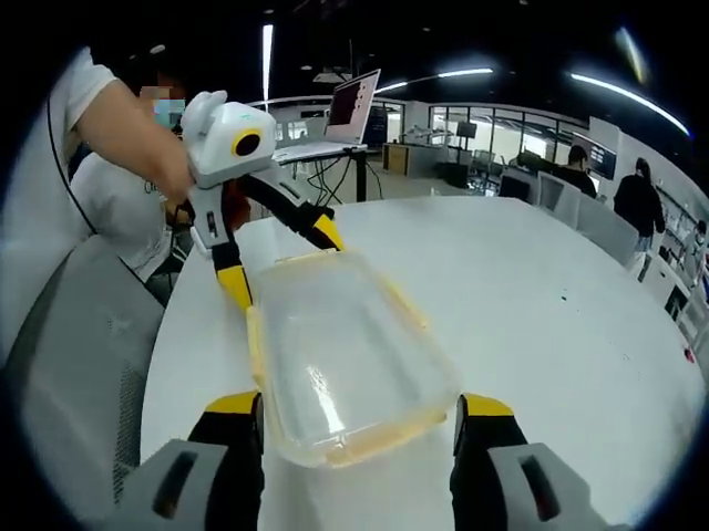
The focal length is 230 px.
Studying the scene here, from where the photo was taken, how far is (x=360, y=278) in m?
0.23

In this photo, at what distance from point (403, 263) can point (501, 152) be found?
5.95 meters

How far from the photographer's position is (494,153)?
427.2cm

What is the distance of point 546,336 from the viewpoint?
8.65 inches

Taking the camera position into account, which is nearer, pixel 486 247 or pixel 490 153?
pixel 486 247

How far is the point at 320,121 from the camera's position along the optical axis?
4888mm

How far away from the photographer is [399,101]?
4949 mm

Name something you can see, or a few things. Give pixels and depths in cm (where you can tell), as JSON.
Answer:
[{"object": "chair", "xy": [72, 365]}, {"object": "laptop", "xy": [357, 102], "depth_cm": 53.4}]

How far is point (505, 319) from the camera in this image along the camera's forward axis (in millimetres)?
251

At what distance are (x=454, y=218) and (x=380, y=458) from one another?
53.5 cm

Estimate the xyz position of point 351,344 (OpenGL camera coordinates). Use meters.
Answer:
(-0.004, -0.053, -0.191)

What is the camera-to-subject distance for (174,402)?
0.15 meters

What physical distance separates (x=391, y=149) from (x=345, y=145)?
15.634 feet

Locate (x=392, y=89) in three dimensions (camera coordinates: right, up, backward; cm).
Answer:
(99.8, 528.1, -468.0)

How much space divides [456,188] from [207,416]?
5.02 meters

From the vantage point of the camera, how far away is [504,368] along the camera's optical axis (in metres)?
0.19

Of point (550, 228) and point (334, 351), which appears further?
point (550, 228)
